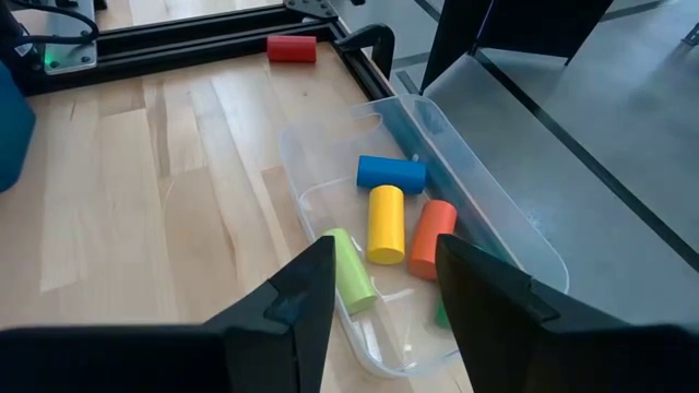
Depth estimate for the red block, please. Reply in plain English.

17.3 inches.

What's the red block's width? Reply in plain English.

Something like 1.3 inches.

Could you tell me how long the red block is in the real world? Reply in plain English.

2.4 inches end to end.

